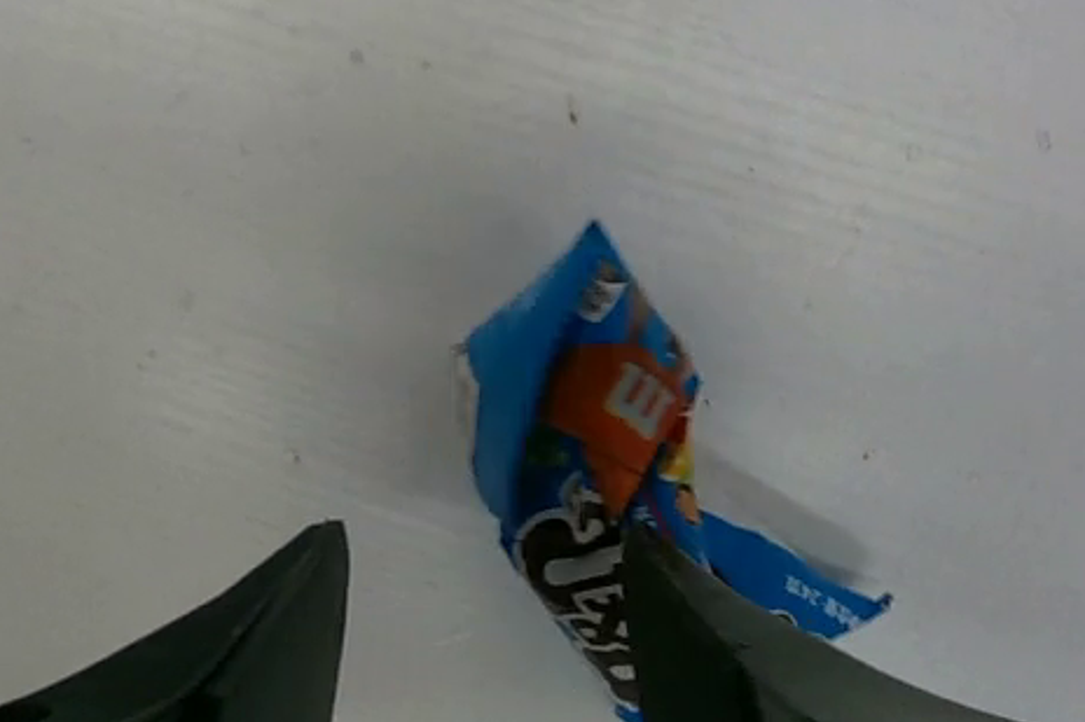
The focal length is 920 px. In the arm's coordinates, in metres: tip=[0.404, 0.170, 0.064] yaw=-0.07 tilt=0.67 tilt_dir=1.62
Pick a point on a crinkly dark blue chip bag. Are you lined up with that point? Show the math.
Crinkly dark blue chip bag: at (576, 386)
Going straight down, the gripper lands at: (489, 494)
Gap right in the image ≈ 0.016 m
Gap up in the image ≈ 0.021 m
Image right, in the arm's axes = (cos(yaw), sin(yaw)) = (cos(-0.07), sin(-0.07)) = (0.998, -0.070)
Image up, in the arm's axes = (-sin(yaw), cos(yaw)) = (0.070, 0.998)
Move = gap right · image right + gap up · image up = 0.016 · (0.998, -0.070) + 0.021 · (0.070, 0.998) = (0.017, 0.020) m
Target = tip + move = (0.404, 0.170) + (0.017, 0.020) = (0.421, 0.190) m
Distance to move = √(0.017² + 0.020²) = 0.026 m
Lined up (within 0.02 m)? 0.026 ≥ 0.02, so no
